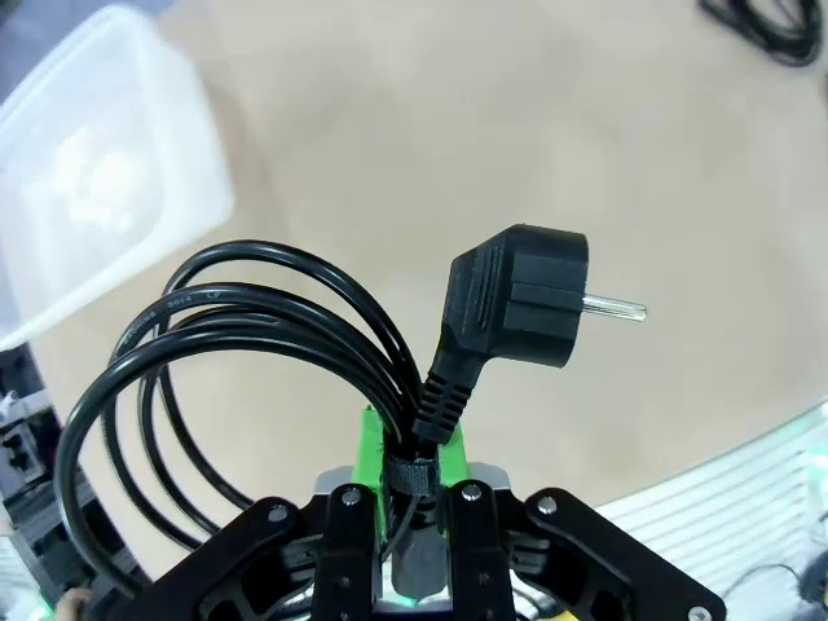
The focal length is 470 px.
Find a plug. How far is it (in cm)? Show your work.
Pixel: (515, 298)
Edges: (459, 256), (523, 360)
Size in the image = √((523 - 459)² + (360 - 256)²) = 122 px
True size ≈ 3.0 cm
Distance from the camera = focal length · true size / size in the image = 470 · 3.0 / 122 = 11.6 cm
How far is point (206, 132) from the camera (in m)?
0.350
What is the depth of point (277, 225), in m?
0.379
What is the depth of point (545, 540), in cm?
9.3
